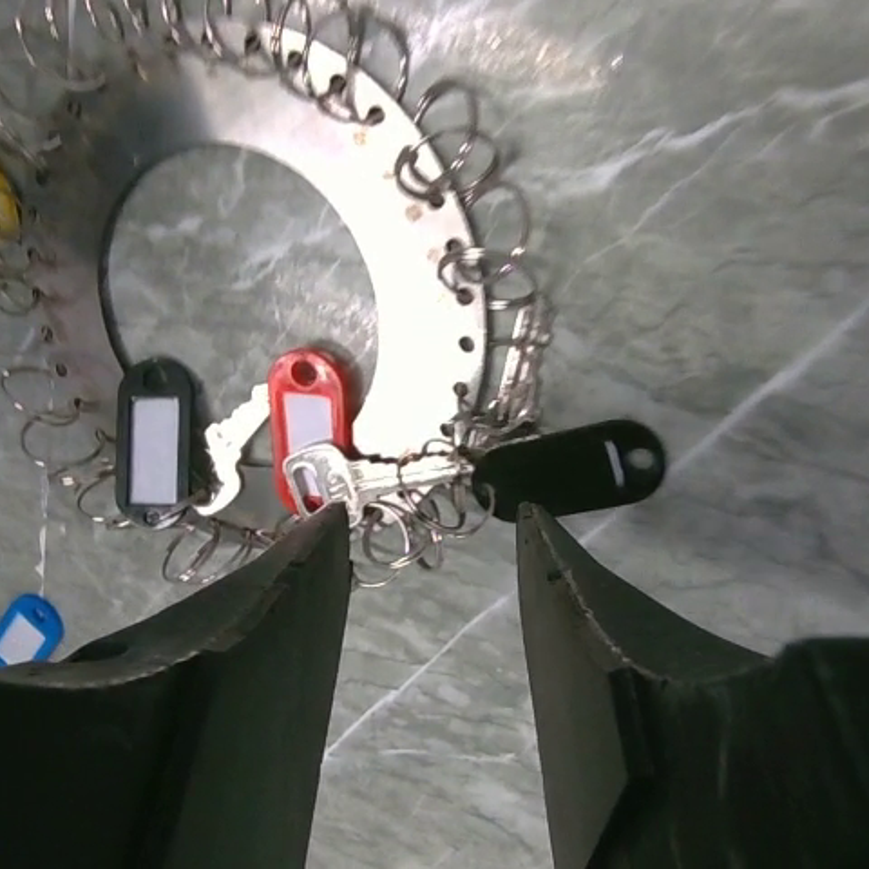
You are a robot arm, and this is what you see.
Question: In a horizontally flipped copy of this image, which side of the black tag @ (600, 466) would the silver key @ (227, 439) be on, left or right?
Answer: Right.

Question: To list the silver key @ (227, 439) ahead of the black tag @ (600, 466) when naming things across the image from one edge to the other, which edge, left or right, do you begin at?
Answer: Left.

